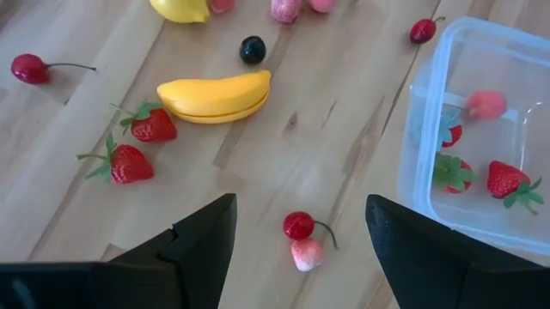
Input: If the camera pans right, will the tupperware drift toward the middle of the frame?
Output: yes
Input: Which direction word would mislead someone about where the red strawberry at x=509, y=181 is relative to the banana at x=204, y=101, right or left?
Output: left
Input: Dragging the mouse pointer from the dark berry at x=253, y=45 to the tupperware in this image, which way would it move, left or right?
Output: right
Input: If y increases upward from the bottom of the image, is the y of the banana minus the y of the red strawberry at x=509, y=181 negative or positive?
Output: positive
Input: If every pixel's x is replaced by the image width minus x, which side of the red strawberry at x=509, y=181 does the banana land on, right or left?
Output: right
